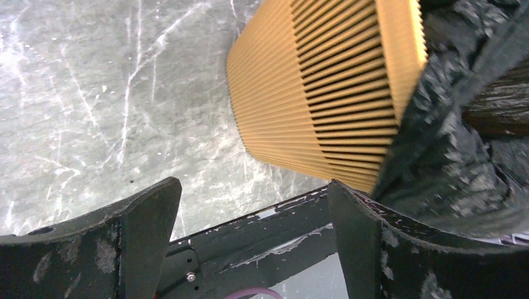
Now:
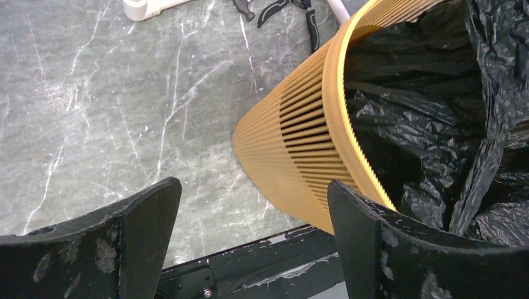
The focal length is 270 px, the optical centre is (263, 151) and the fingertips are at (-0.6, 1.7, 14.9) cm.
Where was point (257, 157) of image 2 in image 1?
[245, 123]
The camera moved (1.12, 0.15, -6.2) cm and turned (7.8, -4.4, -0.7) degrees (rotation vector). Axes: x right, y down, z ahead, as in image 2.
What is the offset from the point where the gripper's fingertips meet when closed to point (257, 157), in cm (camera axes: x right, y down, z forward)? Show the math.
Same point in image 1: (245, 123)
Lens distortion: small
With the camera's turn undone = (245, 123) rotated by (-7.8, 4.4, 0.7) degrees = (266, 160)
Parallax in x = 266 − 257 = 9 px, too small to triangulate
Depth ≈ 34.8 cm
Right of the camera = (x − centre x) × depth / focal length = (257 − 263) × 34.8 / 270 = -0.8 cm
Down from the camera = (y − centre y) × depth / focal length = (157 − 151) × 34.8 / 270 = 0.8 cm
Offset = (right, down, depth) − fingertips = (-0.8, 0.8, 34.8) − (-0.6, 1.7, 14.9) = (-0.2, -0.9, 19.9) cm
If I closed now, would that point be between the fingertips? no
